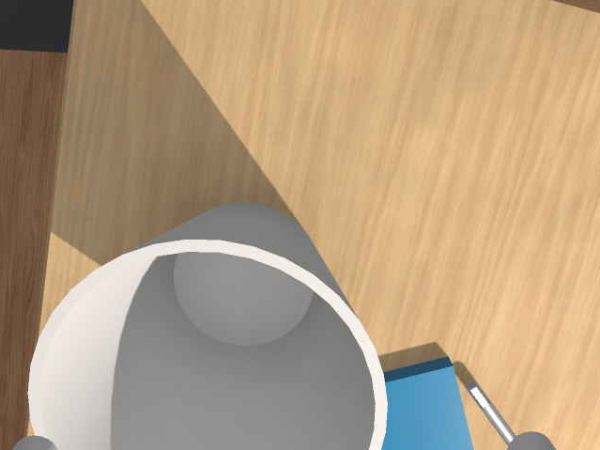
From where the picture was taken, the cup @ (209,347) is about 0.25 m away.
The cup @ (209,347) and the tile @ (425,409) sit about 0.09 m from each other.
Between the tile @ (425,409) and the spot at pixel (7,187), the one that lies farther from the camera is the spot at pixel (7,187).
